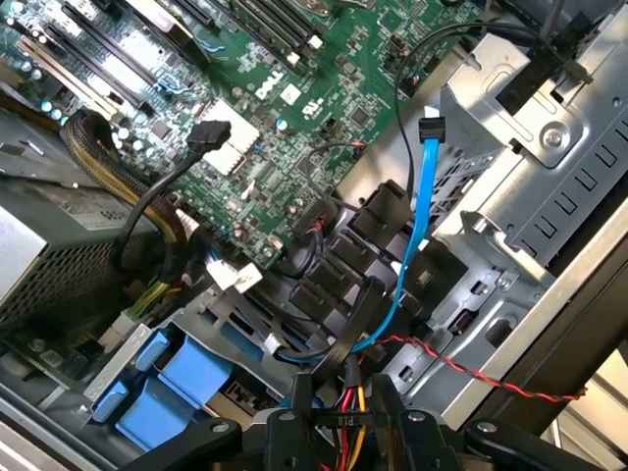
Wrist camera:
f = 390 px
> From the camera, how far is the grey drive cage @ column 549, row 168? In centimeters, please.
About 23.7 cm.
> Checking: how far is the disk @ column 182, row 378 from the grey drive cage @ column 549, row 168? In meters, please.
Somewhere around 0.242 m.
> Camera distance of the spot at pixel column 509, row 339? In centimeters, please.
17.1 cm or so.
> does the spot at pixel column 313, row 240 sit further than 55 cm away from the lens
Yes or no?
No.
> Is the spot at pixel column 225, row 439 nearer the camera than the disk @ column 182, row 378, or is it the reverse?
the spot at pixel column 225, row 439
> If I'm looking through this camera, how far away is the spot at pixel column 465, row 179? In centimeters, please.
Depth: 26.1 cm.
